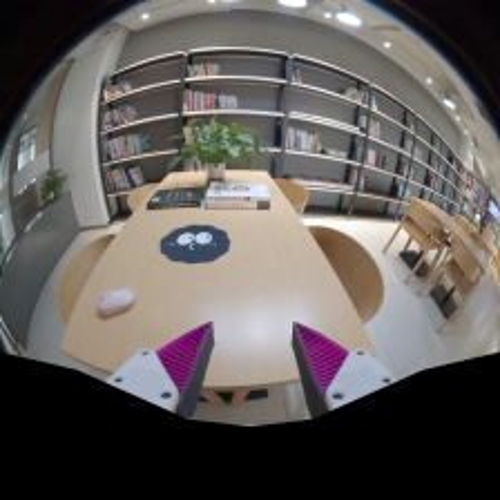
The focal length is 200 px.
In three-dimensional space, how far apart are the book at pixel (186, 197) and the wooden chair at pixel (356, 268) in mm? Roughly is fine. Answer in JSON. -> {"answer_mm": 748}
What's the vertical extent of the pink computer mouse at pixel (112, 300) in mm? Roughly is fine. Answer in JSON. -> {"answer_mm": 36}
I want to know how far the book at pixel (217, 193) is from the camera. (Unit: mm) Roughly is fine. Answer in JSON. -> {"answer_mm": 796}
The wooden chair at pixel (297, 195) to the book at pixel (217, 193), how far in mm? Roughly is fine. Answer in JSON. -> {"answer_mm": 580}
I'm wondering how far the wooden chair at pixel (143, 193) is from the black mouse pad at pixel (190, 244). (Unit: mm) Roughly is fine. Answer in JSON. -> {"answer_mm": 826}
